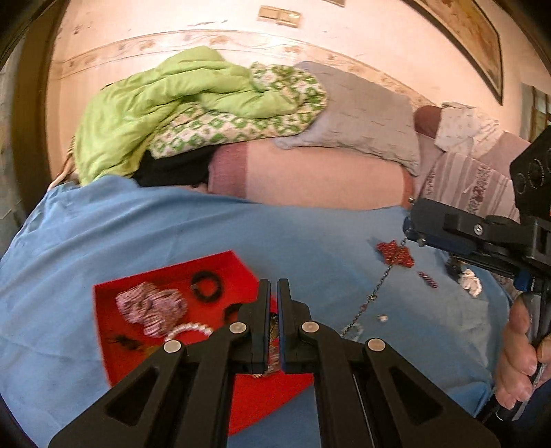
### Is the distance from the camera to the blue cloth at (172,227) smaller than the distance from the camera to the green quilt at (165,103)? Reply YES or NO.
YES

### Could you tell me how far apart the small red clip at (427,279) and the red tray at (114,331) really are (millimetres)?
607 millimetres

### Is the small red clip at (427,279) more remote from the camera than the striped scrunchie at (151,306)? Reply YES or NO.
YES

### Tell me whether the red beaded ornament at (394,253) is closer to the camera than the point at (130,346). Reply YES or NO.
NO

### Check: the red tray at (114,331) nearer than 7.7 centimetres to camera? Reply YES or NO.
NO

